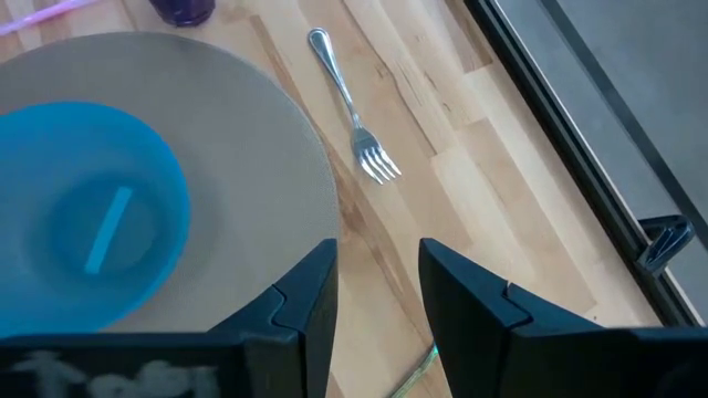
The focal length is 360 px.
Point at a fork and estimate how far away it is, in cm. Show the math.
Location: (377, 164)
Edge pixels: (309, 34), (386, 180)
Apparent size = √((386 - 309)² + (180 - 34)²) = 165 px
True size ≈ 17.9 cm
Distance from the camera = focal length × true size / apparent size = 360 × 17.9 / 165 = 39.1 cm
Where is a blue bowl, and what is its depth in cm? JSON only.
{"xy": [94, 197], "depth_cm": 31.4}
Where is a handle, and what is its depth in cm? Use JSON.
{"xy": [318, 37], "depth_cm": 38.5}
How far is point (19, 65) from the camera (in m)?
0.34
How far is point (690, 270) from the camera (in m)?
1.38
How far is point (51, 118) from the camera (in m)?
0.27
